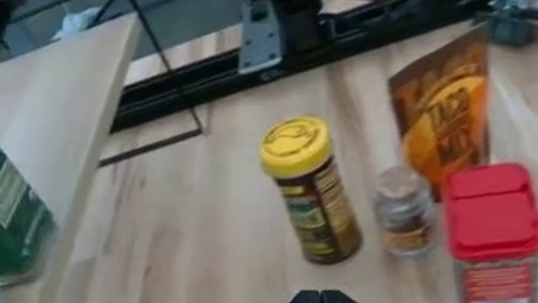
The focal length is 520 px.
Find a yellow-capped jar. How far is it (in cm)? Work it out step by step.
Location: (298, 164)
Opposite edges: (283, 200), (340, 182)
Size in pixels = √((340 - 283)² + (200 - 182)²) = 60 px
Real size ≈ 4.0 cm
Depth = focal length × real size / size in pixels = 520 × 4.0 / 60 = 34.7 cm
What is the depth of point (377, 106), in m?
0.51
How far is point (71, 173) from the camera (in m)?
0.33
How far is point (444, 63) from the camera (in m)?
0.33
